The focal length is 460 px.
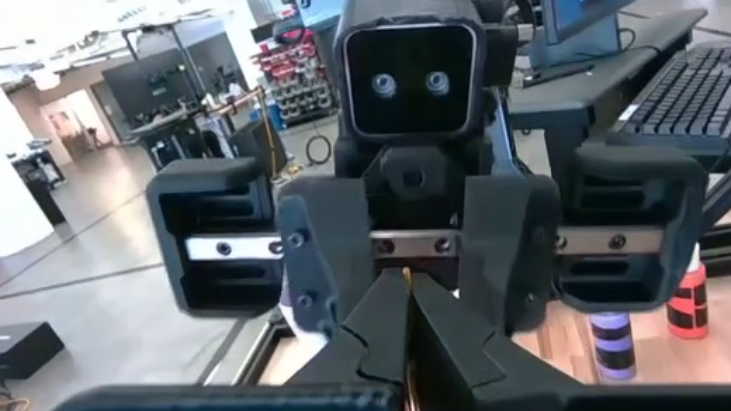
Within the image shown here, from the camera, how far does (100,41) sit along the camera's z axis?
508.3 cm

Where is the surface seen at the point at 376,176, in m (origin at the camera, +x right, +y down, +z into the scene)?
(0.004, -0.010, 0.164)

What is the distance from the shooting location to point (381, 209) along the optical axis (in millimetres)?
166

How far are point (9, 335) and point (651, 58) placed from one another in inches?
134.58

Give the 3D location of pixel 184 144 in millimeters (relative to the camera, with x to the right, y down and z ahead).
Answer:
(-1750, -591, 4395)

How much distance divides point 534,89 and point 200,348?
208.7 centimetres

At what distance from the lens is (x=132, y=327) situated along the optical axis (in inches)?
108.51

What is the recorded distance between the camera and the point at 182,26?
5.100 m

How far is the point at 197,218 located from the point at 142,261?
3.935 metres

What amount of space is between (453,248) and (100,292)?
3.887 m

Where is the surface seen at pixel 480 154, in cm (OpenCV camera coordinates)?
(4.2, -1.9, 16.7)

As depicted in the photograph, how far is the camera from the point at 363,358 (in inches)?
2.58

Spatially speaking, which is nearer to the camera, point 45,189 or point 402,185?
point 402,185

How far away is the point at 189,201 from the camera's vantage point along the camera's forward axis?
0.168 m

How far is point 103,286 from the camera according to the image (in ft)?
11.396

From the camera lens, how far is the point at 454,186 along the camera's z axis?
6.42 inches

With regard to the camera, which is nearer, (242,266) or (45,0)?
(242,266)

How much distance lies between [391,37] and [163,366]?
252.4 cm

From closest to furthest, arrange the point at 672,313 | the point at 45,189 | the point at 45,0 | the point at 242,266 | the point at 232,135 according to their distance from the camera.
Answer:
the point at 242,266 < the point at 672,313 < the point at 232,135 < the point at 45,0 < the point at 45,189

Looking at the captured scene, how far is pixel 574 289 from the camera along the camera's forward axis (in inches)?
6.97

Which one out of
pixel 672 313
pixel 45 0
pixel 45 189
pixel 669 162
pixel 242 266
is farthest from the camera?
pixel 45 189

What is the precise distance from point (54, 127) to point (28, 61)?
30.35 inches

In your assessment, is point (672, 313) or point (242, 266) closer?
point (242, 266)
